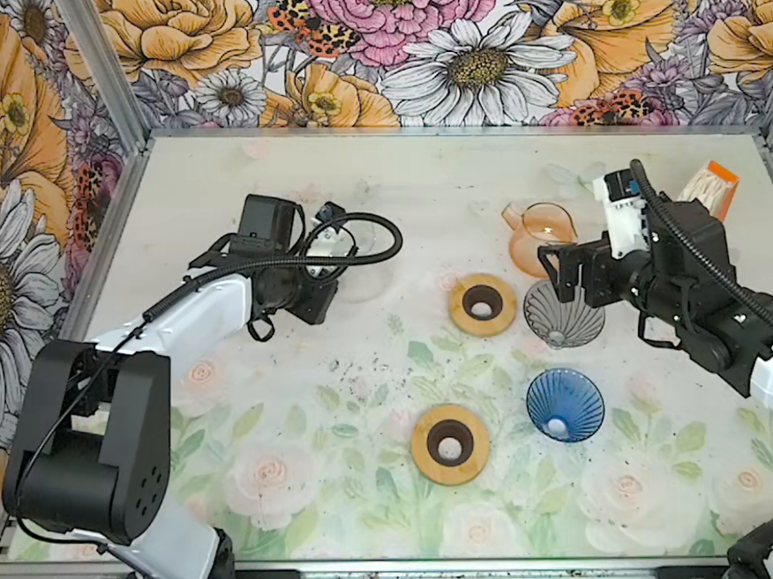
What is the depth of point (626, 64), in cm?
117.0
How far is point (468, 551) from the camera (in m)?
0.794
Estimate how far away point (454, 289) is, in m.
1.017
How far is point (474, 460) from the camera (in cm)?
84.0
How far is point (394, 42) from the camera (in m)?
1.131
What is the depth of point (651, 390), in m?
0.920
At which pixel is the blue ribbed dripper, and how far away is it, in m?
(566, 405), 0.883 m
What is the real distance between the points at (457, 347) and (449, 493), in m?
0.200
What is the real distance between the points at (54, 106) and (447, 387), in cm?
72.1
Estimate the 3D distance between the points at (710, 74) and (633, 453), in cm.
67.7
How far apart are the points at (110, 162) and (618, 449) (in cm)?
95.8
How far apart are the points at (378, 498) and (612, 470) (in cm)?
30.3
